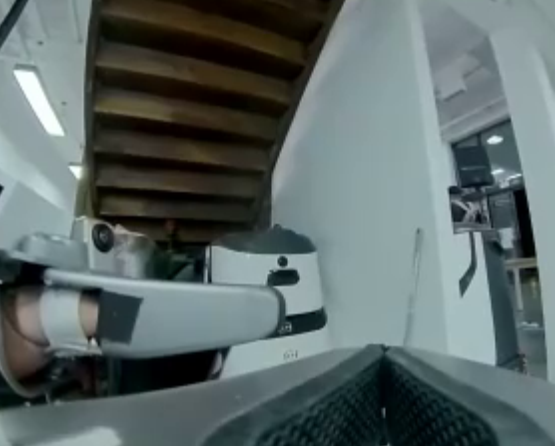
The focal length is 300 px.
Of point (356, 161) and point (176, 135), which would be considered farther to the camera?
point (176, 135)

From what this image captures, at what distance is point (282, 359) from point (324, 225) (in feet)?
2.467

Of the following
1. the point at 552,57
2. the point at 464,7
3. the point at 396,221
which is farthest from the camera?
the point at 552,57

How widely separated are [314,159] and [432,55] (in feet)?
17.489

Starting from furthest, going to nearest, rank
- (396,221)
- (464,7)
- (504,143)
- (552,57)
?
1. (504,143)
2. (552,57)
3. (464,7)
4. (396,221)

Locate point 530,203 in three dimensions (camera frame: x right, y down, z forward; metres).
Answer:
(1.342, -0.088, 1.244)

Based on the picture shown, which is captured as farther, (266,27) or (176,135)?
(176,135)

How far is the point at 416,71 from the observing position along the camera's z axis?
104.5cm

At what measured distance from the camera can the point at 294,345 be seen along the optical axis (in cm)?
138.1

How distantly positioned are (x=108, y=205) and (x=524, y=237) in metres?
7.490

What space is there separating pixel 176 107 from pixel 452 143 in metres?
7.134

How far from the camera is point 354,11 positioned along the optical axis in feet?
5.084

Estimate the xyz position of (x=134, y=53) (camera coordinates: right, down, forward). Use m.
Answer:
(-0.845, -0.894, 1.581)

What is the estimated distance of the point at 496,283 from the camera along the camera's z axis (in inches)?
51.59

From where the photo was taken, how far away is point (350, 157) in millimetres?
1495

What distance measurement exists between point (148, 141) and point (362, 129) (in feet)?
4.515

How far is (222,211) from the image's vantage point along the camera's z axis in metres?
2.546

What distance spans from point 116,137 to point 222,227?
1.088 m

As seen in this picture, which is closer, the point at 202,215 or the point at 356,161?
the point at 356,161

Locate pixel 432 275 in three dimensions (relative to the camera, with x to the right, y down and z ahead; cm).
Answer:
(52.3, 19.3, 94.9)

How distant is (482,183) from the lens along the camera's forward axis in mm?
1844

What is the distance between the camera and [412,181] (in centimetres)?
105.7

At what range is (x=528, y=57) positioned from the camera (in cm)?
119.4
